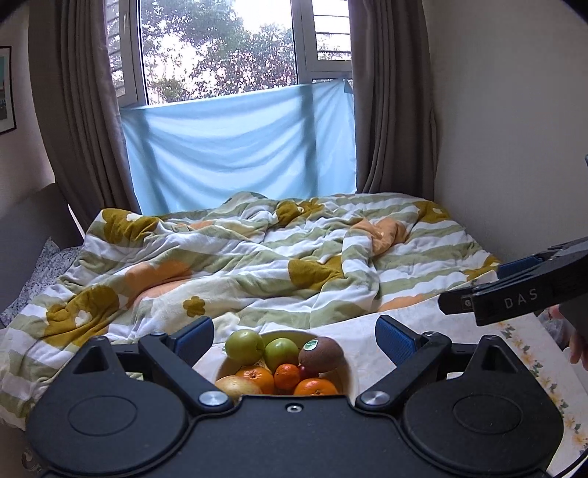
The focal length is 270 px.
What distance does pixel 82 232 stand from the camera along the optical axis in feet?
4.025

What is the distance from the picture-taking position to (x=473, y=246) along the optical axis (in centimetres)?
87.2

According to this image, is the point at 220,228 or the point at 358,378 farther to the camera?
the point at 220,228

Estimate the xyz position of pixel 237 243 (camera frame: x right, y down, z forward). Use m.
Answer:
(-0.200, -0.049, 0.960)

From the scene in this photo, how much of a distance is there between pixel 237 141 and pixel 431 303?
4.147ft

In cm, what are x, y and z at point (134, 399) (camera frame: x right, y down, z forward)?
(-4.0, 3.6, 5.4)

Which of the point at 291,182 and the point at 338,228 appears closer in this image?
the point at 338,228

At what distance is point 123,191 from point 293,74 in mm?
1096

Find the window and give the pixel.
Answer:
[220, 48]

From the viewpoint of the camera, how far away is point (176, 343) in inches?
4.01

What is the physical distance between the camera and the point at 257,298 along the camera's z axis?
2.564 feet

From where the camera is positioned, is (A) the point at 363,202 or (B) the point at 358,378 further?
(A) the point at 363,202

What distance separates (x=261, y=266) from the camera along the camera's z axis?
0.844 m

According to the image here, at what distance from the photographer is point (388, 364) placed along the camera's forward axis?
37.2 centimetres

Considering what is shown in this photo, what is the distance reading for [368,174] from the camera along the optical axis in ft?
4.731

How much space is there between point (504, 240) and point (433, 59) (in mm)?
964

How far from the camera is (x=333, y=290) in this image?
72.4cm

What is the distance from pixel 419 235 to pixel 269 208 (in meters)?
0.653
